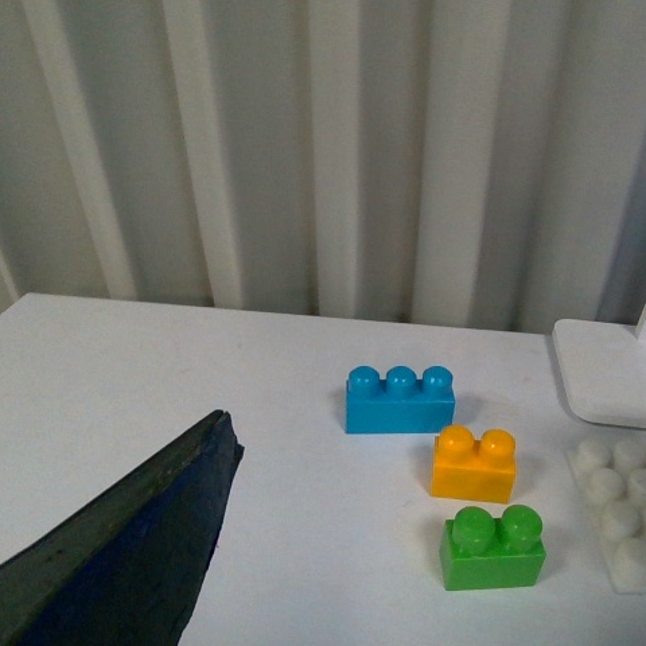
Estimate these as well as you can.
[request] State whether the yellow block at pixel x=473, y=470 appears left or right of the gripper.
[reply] right
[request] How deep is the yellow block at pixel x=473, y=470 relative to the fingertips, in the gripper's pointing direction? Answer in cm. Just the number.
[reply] 23
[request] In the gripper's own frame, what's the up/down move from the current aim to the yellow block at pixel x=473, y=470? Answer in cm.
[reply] down 24
